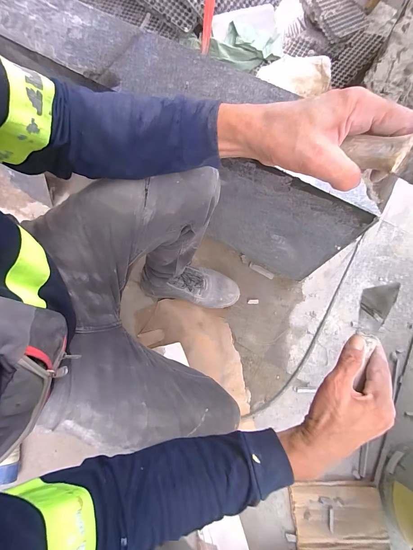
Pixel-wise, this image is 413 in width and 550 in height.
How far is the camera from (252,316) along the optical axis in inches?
31.54

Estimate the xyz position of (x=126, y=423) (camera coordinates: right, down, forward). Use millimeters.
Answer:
(-130, 241, 427)

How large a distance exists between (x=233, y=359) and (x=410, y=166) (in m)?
0.646

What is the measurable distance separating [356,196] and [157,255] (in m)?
0.387

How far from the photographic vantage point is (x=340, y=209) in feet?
1.508

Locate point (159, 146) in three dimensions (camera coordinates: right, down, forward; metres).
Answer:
(-0.051, -0.139, 0.284)

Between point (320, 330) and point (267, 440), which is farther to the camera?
point (320, 330)

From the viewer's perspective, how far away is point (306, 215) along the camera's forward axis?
0.522m

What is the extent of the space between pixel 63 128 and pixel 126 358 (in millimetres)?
341

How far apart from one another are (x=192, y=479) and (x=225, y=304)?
0.520 m

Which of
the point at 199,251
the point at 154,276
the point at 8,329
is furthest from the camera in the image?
the point at 199,251

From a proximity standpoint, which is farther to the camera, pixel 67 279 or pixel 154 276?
pixel 154 276

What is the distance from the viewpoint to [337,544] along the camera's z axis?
646 mm

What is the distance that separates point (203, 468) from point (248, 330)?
1.723 feet

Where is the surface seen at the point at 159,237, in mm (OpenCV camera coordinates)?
(-73, -58, 403)

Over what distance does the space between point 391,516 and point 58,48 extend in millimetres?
1296

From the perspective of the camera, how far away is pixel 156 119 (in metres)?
0.268

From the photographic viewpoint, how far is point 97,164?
12.27 inches

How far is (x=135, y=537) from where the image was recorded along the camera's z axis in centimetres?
24.7

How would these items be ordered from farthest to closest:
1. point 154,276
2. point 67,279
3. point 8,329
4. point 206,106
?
point 154,276 > point 67,279 > point 206,106 > point 8,329

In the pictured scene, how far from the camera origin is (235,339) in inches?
30.75

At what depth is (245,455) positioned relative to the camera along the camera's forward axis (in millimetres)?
286
